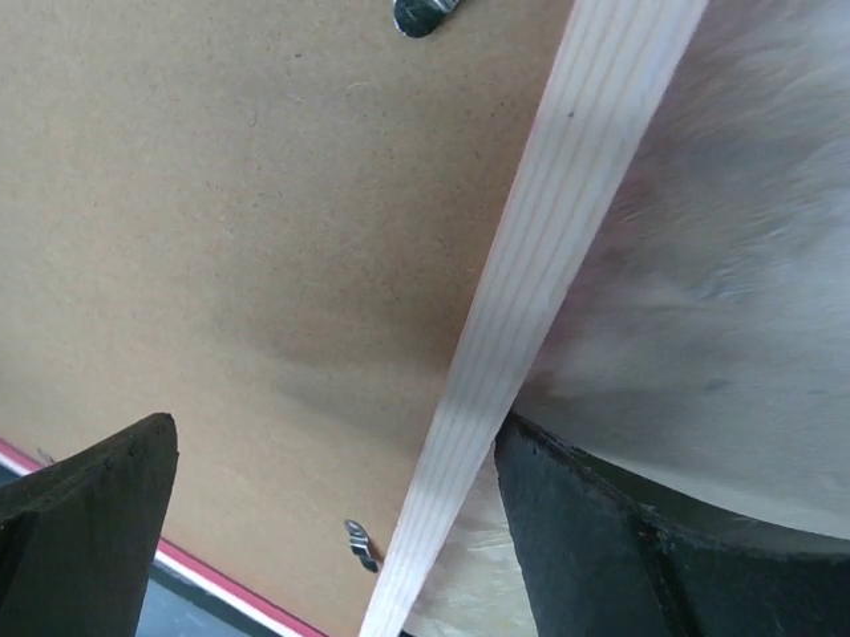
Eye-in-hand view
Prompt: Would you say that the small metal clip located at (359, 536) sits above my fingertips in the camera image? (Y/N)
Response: N

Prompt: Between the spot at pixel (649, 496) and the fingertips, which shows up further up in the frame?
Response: the fingertips

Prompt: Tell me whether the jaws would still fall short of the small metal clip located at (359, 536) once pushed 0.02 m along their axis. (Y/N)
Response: N

